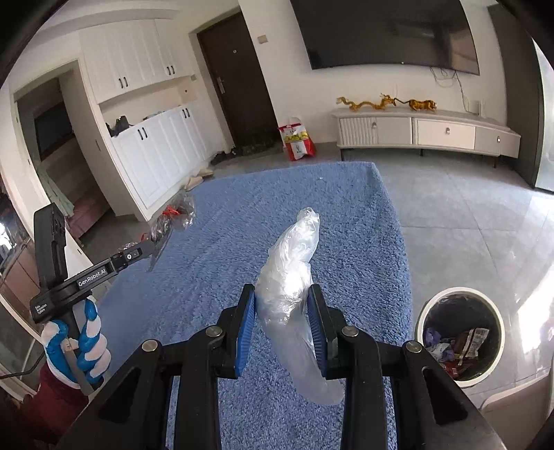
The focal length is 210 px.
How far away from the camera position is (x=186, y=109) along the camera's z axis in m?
2.133

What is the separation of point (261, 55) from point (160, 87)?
1.379 meters

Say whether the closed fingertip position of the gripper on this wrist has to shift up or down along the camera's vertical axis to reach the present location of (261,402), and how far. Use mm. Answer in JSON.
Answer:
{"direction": "down", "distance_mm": 135}

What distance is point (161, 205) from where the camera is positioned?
2040 millimetres

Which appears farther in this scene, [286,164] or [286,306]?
[286,164]

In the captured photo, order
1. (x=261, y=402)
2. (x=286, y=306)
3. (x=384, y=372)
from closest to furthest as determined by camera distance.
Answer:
(x=384, y=372) → (x=286, y=306) → (x=261, y=402)

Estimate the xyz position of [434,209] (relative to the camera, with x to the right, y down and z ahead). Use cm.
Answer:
(84.1, -14.5, 95.4)

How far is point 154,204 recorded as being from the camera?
194.7cm

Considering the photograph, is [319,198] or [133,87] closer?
[319,198]

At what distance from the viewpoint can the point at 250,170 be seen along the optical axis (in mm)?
2075

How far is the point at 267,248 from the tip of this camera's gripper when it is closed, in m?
0.227

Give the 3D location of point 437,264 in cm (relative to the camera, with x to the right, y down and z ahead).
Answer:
(65.0, 12.1, 71.2)

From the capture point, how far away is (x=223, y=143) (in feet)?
8.805

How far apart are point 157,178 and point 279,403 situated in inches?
91.96

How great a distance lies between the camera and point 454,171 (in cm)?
117.2

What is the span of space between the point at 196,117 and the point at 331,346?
296.7cm

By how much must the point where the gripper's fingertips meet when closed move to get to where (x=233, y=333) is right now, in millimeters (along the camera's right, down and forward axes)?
(-20, 2, -52)

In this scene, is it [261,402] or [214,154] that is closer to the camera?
[261,402]

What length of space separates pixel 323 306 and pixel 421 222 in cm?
107.8

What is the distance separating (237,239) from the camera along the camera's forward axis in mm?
397

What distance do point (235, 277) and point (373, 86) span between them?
1.874 metres

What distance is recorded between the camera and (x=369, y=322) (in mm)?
211

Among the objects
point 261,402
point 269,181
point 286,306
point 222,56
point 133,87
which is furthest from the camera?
point 222,56

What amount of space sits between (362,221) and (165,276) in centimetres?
37.7

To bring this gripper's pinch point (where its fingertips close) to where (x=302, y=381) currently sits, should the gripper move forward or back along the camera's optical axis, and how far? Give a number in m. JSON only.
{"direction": "back", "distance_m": 0.030}

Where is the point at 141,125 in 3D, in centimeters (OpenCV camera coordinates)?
(-142.4, -112.9, 161.3)

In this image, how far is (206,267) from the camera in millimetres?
357
